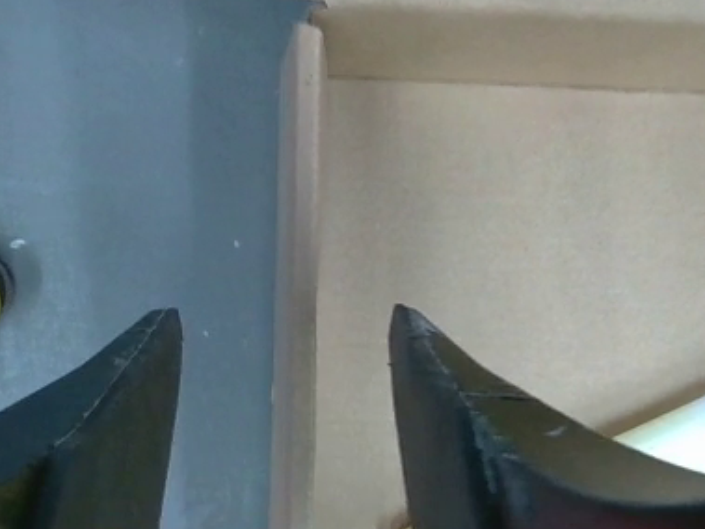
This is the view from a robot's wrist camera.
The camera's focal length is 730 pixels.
[INFO] depth of the spot at pixel [702, 148]: 23.0 cm
[INFO] the spot at pixel [562, 354] depth value: 22.9 cm
[INFO] the spot at pixel [34, 239] distance from viewpoint: 20.0 cm
[INFO] point-to-point distance the spot at pixel [488, 347]–the spot at pixel [147, 289]: 10.3 cm
